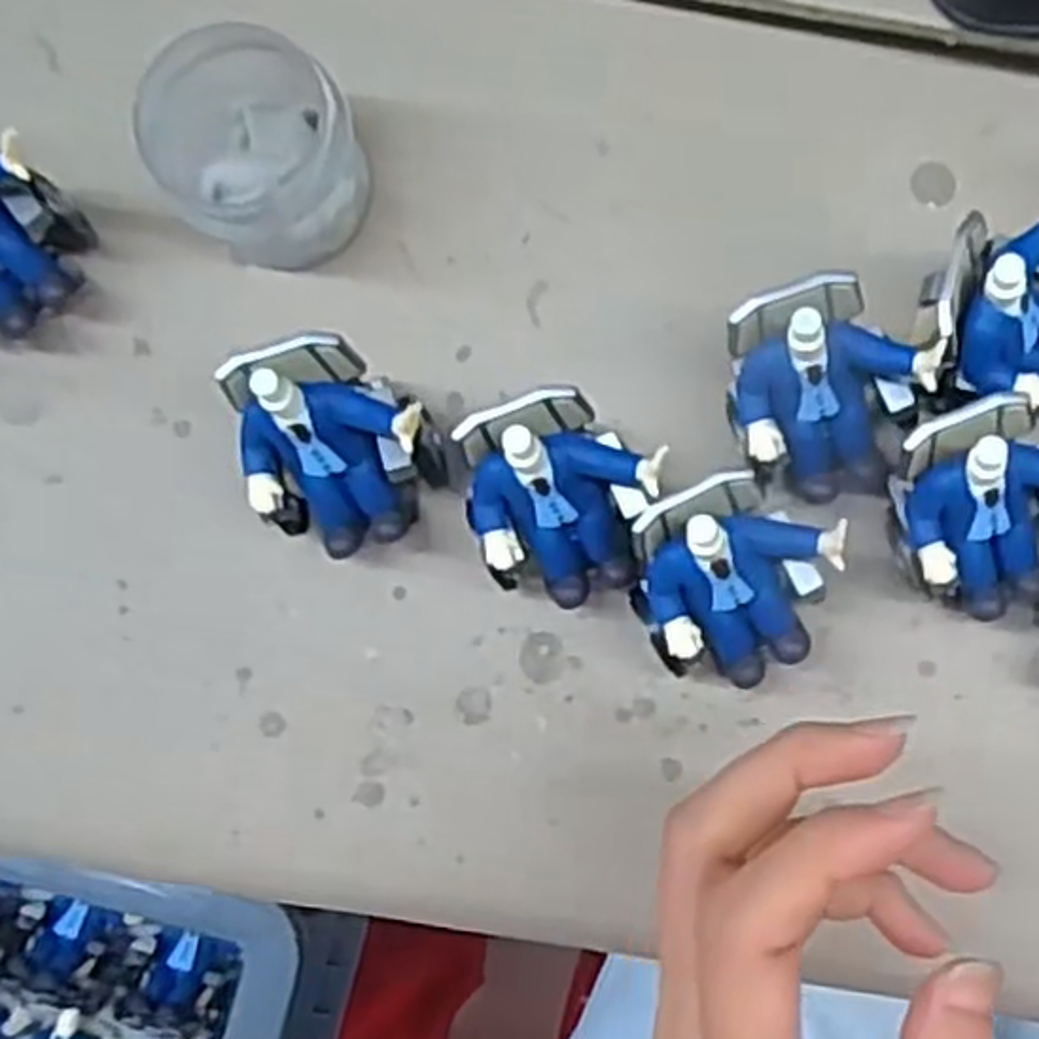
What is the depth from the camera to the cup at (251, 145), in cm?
34.7
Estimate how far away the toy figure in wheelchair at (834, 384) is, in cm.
32.7
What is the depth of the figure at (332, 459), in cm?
33.4
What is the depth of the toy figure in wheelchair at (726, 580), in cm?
32.2
